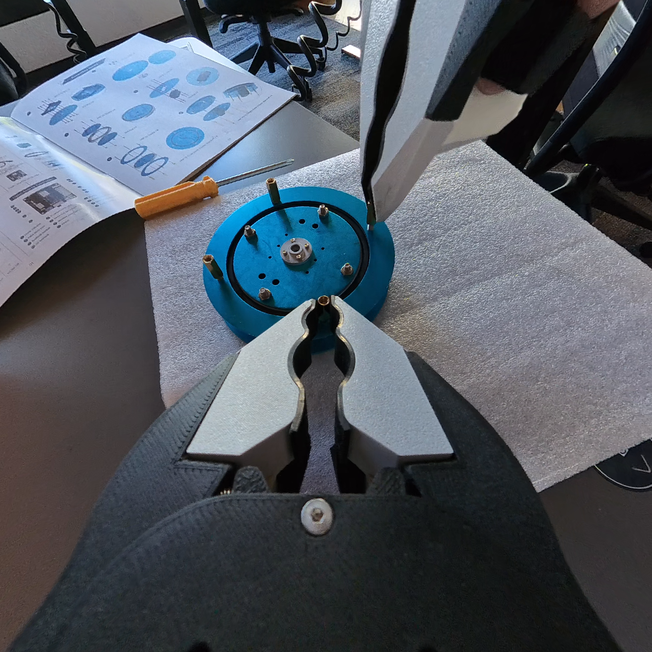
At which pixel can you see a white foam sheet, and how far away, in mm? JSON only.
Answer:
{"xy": [494, 282], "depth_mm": 178}

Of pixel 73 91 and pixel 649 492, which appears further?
pixel 73 91

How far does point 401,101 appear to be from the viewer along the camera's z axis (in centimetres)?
11.3

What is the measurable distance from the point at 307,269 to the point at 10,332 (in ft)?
0.726

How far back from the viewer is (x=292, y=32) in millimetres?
2079

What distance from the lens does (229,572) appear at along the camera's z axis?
0.044 metres

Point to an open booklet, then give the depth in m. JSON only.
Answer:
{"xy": [141, 106], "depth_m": 0.317}

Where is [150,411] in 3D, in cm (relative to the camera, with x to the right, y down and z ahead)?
(-10.4, 5.1, 16.2)

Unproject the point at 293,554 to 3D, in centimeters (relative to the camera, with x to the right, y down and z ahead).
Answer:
(-0.5, 3.8, 4.6)

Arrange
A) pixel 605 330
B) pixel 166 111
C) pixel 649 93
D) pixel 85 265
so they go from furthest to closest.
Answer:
pixel 649 93, pixel 166 111, pixel 85 265, pixel 605 330

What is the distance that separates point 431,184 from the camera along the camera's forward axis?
0.224 metres

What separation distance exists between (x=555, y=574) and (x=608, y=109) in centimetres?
104.2

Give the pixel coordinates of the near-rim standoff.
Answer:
(323, 300)

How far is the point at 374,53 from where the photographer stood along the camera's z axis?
0.122m

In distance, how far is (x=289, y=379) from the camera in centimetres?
8.5

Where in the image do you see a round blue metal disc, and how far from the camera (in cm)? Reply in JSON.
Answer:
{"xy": [379, 261], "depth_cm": 16.6}

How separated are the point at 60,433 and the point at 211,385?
0.495ft

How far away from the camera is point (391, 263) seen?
165mm

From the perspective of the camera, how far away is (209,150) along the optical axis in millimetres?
277

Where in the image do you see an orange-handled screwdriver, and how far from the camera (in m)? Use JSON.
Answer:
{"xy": [176, 199], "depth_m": 0.234}

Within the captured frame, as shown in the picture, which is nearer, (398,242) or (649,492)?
(649,492)

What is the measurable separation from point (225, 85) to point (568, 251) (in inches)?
15.66
